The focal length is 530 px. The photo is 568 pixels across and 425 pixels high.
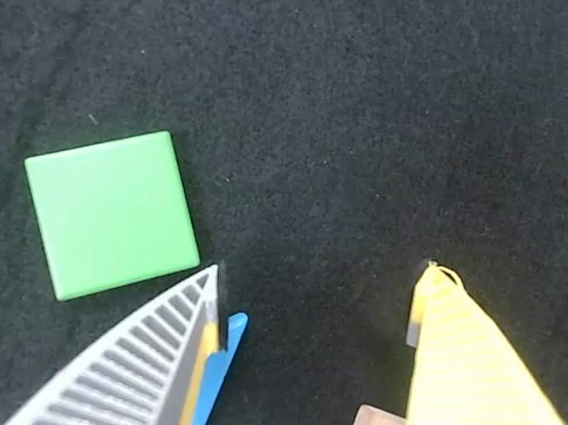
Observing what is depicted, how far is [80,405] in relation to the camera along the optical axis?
0.266ft

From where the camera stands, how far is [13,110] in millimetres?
130

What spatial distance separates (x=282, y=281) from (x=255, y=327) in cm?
1.4

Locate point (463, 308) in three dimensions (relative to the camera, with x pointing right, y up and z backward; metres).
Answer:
(0.039, -0.021, -0.120)

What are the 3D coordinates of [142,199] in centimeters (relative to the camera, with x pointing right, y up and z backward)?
(-3.4, 0.3, -12.6)

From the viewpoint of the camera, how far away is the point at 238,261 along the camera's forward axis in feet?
0.46

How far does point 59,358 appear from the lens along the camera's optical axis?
12.9 cm

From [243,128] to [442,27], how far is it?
6.7 cm

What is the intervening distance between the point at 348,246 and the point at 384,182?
0.02 m

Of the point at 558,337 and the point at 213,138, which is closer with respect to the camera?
the point at 213,138

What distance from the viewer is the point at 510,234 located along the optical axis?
160 mm

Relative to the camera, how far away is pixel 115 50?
13.6 cm

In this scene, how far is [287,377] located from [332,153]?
0.06m

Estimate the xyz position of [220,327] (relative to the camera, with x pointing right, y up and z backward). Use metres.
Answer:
(-0.013, -0.024, -0.113)

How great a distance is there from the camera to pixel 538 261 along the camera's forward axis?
0.530 ft

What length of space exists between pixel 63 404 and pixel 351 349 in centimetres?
8.5

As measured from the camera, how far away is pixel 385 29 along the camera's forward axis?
0.15 metres

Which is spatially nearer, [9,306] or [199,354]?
[199,354]

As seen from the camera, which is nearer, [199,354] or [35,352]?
[199,354]

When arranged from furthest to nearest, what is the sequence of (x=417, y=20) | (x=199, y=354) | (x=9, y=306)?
(x=417, y=20)
(x=9, y=306)
(x=199, y=354)

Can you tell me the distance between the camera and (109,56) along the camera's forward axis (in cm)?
13.6

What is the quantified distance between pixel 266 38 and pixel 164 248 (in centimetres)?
6.5

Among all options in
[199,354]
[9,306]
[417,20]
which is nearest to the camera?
[199,354]
